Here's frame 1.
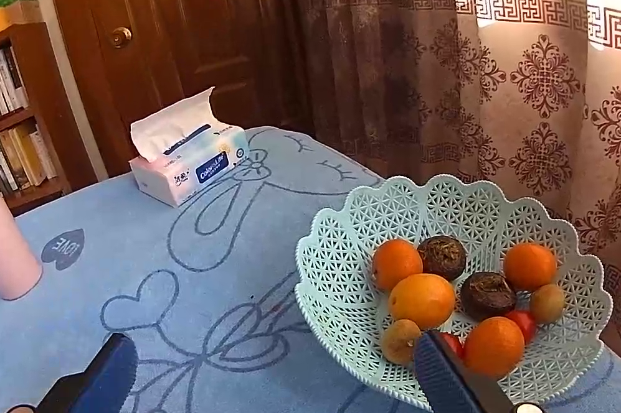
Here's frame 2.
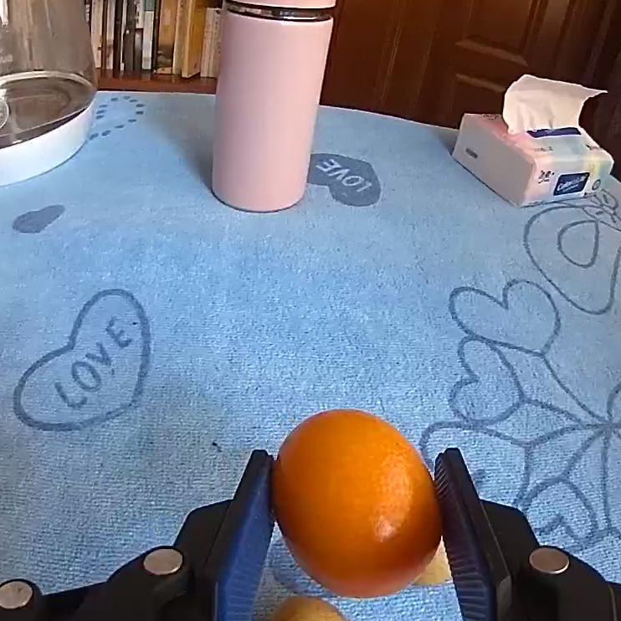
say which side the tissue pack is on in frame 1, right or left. left
